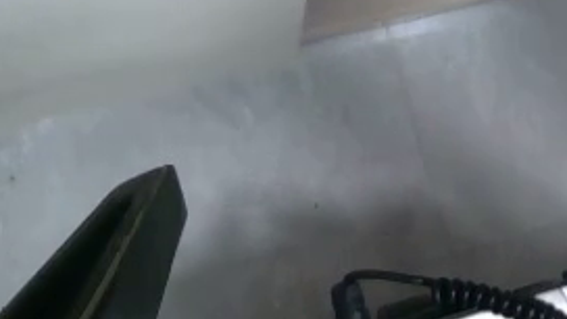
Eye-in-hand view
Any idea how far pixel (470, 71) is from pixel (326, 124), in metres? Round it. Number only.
0.18
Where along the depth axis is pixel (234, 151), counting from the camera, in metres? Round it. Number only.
0.73
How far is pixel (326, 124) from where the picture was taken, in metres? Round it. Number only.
0.74
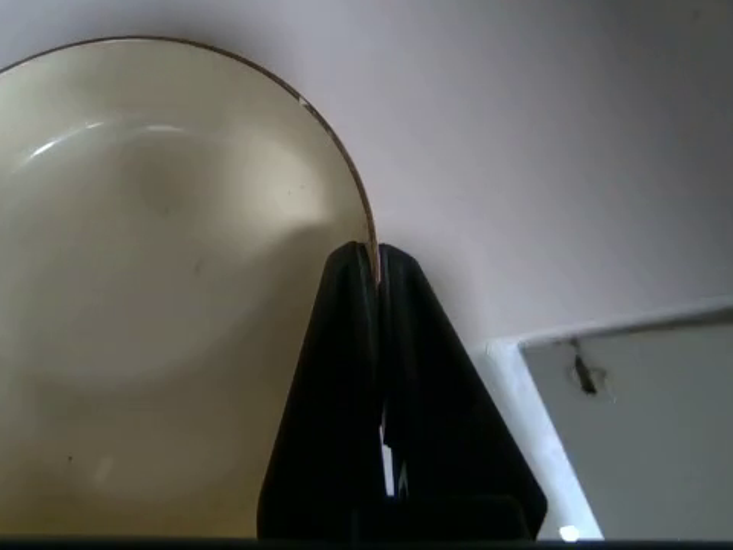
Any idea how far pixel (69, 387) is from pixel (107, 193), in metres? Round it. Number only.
0.07
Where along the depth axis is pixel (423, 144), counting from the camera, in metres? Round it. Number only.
0.17
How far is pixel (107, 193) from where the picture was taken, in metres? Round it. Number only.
0.17
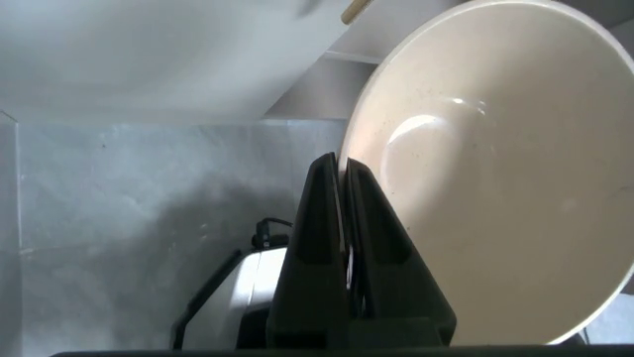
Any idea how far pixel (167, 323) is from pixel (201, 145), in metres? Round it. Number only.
0.40
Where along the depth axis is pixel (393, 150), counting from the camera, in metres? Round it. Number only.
0.17
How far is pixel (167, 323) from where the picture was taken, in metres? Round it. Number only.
0.69
